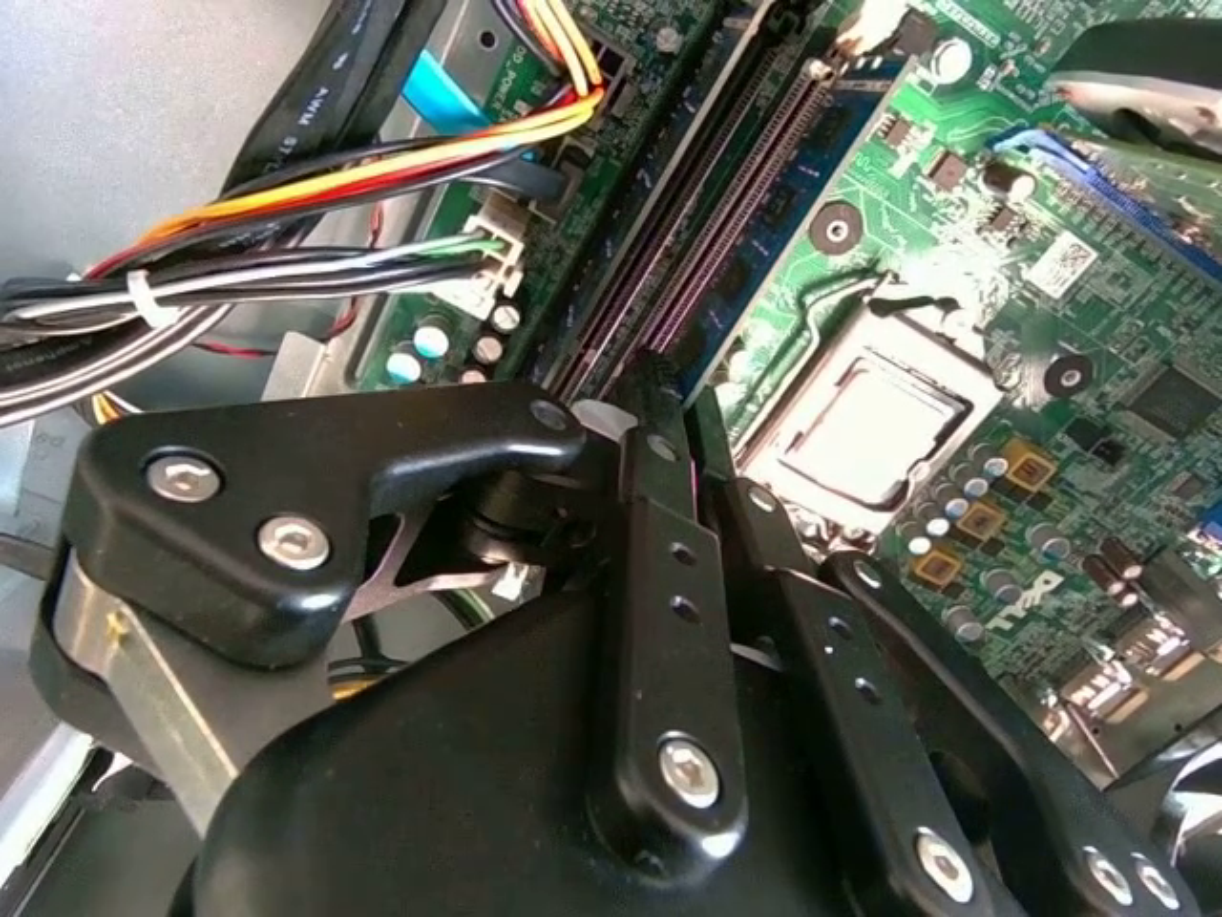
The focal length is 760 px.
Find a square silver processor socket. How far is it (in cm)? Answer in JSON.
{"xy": [888, 402], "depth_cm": 18.7}
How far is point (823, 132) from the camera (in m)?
0.15
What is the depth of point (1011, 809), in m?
0.09
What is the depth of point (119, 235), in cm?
18.4
